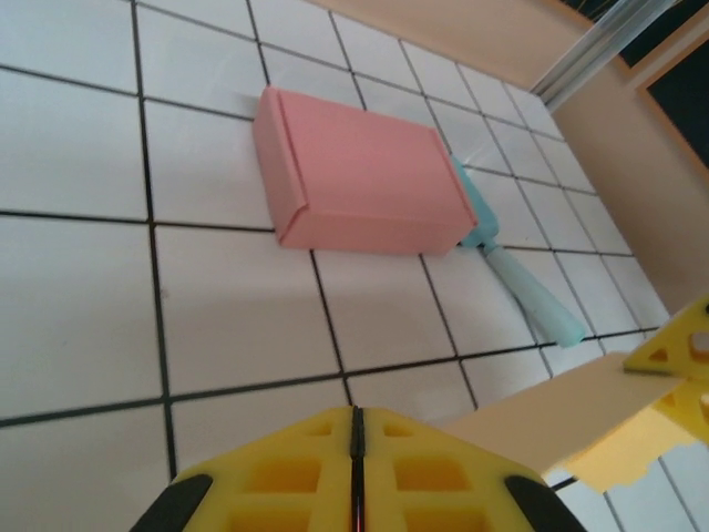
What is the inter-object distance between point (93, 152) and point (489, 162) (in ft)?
1.30

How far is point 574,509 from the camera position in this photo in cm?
30.2

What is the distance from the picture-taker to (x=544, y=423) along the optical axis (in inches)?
4.80

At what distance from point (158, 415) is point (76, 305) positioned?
0.214 ft

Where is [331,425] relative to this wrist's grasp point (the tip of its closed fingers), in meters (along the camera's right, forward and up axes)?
(-0.005, -0.012, 0.005)

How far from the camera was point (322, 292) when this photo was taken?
11.22 inches

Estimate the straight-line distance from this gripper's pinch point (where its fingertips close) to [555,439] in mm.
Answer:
55

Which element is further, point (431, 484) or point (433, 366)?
point (433, 366)

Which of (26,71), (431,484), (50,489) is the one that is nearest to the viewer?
(431,484)

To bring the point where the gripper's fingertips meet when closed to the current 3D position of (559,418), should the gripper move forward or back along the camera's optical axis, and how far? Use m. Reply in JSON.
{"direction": "forward", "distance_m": 0.031}

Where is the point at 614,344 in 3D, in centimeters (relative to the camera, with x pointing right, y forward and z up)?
(26.6, 44.1, -7.7)

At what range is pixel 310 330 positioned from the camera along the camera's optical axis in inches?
10.46

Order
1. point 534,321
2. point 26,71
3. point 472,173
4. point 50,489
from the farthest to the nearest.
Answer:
point 472,173 → point 534,321 → point 26,71 → point 50,489

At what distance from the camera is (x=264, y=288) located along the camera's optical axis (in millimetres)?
264

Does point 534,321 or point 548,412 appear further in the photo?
point 534,321

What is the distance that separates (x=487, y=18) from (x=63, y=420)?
65.1 centimetres

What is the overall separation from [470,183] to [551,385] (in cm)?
29.3

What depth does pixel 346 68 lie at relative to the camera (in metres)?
0.44

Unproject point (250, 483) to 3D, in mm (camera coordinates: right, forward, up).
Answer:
(-15, 65, -32)

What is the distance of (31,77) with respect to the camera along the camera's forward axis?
0.25 meters

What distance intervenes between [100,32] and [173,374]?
0.799 feet

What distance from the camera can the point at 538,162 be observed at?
1.866 ft

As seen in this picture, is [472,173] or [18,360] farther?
[472,173]

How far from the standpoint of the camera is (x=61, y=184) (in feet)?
0.76

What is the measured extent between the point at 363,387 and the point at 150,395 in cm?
11.9

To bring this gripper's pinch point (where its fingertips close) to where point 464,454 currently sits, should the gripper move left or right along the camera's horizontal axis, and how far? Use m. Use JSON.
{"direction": "right", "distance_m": 0.017}

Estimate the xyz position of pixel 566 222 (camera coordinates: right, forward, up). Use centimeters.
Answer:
(25.8, 52.5, 5.6)
